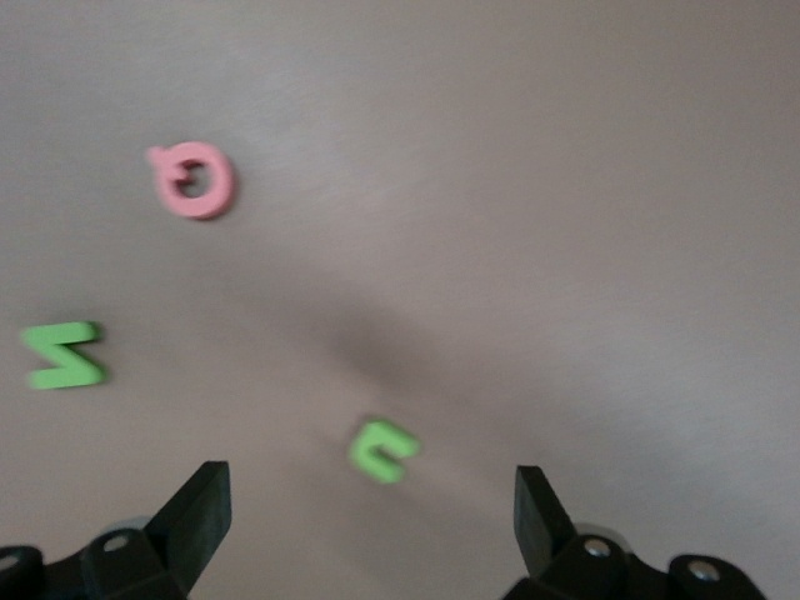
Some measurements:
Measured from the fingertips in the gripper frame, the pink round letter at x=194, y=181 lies 8.6 cm left, 11.4 cm up and 6.8 cm forward.
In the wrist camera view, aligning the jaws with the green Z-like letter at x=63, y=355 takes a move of 14.9 cm left and 3.3 cm up.
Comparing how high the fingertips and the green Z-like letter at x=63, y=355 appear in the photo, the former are lower.
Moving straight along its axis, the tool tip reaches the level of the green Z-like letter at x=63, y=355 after 6.2 cm.
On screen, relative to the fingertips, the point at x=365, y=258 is higher.
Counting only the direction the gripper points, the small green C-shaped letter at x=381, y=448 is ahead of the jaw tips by 6.4 cm.
